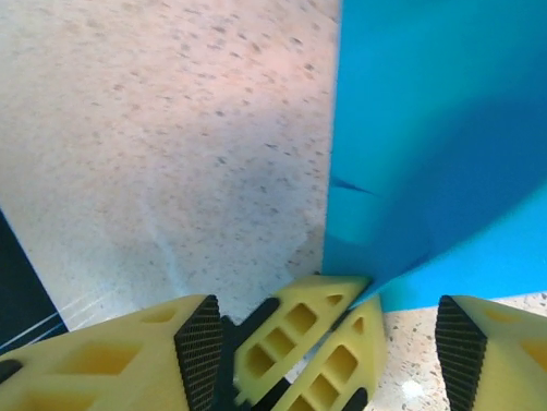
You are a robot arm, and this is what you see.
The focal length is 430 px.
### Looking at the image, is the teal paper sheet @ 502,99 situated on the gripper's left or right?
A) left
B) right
B

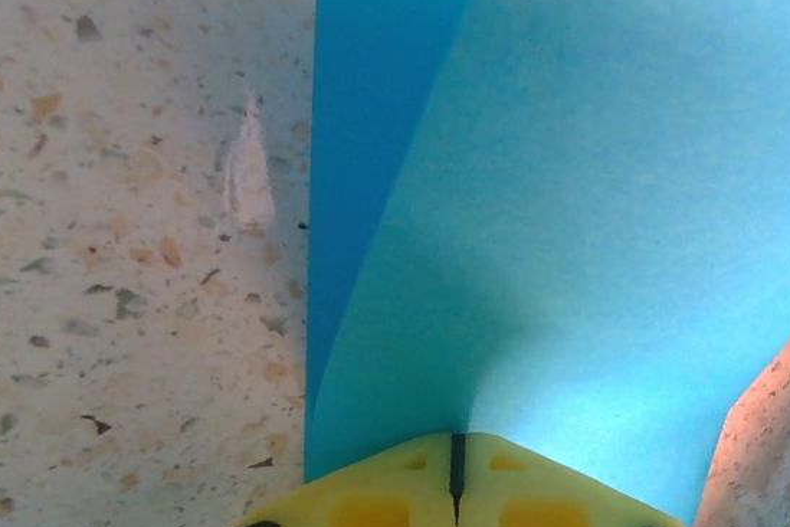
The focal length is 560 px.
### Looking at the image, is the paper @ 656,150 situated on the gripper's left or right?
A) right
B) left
A

